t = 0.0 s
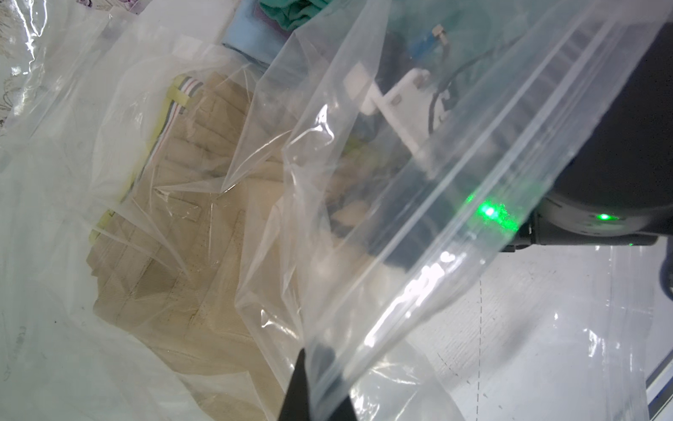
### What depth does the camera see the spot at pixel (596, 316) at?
~298 mm.

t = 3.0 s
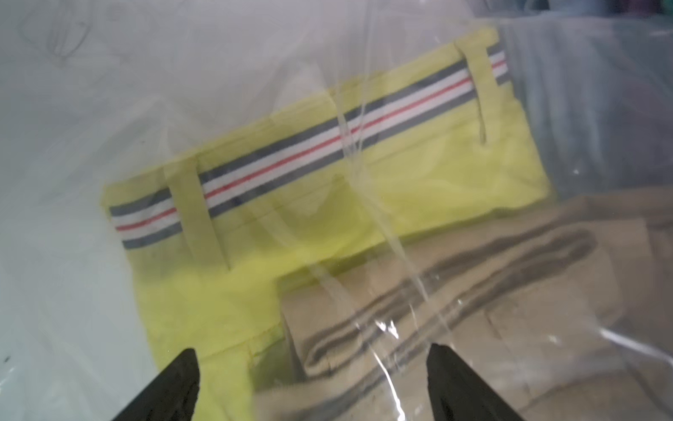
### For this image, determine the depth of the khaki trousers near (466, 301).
~156 mm.

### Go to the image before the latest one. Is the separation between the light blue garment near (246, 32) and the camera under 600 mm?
Yep.

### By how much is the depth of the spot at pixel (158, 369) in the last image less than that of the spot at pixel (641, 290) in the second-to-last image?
137 mm.

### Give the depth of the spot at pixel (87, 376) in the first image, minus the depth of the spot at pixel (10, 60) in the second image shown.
183 mm.

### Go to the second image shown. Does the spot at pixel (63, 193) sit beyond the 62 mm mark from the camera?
Yep.

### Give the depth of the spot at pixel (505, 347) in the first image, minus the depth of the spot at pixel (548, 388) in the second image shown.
139 mm.

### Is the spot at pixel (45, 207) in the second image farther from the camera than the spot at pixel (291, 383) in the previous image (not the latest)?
Yep.

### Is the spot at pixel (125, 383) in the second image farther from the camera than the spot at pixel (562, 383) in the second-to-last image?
Nope.

